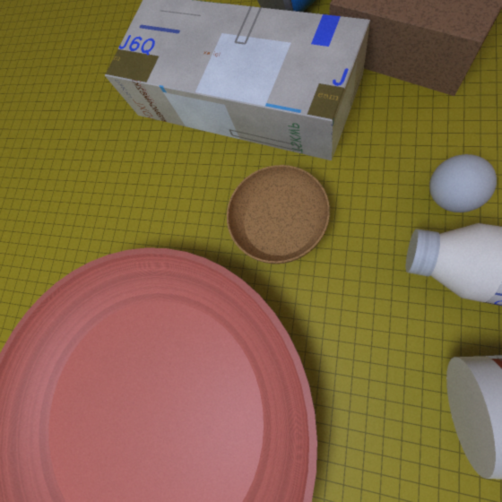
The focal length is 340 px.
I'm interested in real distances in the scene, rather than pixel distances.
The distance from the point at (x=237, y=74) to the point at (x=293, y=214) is 5 inches.
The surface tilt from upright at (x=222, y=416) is 90 deg.
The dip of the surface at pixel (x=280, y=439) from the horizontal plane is 33 deg.
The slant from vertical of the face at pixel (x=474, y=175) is 81 deg.
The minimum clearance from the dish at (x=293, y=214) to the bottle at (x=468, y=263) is 2 inches.
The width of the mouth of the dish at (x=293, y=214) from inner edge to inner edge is 3 inches.
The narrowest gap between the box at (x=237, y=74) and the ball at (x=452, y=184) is 3 inches.
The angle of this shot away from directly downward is 19 deg.
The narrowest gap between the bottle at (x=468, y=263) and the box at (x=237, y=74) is 3 inches.
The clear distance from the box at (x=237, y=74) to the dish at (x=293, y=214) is 1 inch.
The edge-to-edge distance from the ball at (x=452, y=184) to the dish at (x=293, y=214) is 3 inches.
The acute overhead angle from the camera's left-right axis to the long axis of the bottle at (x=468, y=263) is 14 deg.
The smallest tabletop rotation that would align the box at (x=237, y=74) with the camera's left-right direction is 21 deg.
